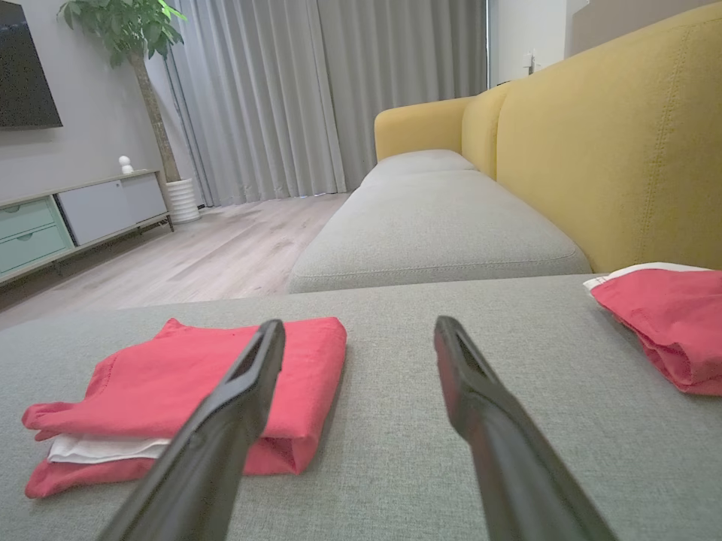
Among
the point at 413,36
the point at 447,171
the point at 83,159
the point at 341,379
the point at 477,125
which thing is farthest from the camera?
the point at 413,36

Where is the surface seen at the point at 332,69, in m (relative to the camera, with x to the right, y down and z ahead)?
(-0.267, -1.841, 3.520)

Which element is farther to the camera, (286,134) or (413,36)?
(286,134)

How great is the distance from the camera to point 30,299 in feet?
6.195

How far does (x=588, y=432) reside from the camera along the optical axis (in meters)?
0.221

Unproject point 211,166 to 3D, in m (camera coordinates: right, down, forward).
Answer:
(-1.579, -1.098, 3.969)

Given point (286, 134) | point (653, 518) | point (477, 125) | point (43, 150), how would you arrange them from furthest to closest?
point (286, 134) > point (43, 150) > point (477, 125) > point (653, 518)

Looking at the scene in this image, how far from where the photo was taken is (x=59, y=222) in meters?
2.079

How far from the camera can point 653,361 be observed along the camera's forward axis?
27.2 cm

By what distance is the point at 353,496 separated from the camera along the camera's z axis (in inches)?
7.88

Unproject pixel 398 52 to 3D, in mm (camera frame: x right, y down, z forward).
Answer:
(327, -1918, 3401)

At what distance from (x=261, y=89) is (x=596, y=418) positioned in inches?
158.93

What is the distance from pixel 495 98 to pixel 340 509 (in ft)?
5.822

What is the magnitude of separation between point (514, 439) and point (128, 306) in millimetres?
1877

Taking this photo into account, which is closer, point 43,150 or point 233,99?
point 43,150

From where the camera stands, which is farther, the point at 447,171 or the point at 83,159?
the point at 83,159

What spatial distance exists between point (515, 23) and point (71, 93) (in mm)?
3033

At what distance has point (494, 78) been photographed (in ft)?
10.185

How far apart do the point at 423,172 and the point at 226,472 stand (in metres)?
1.649

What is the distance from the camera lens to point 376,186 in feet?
4.588

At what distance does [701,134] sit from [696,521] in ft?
1.710

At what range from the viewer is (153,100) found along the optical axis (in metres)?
3.196

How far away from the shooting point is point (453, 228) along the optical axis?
2.436 feet
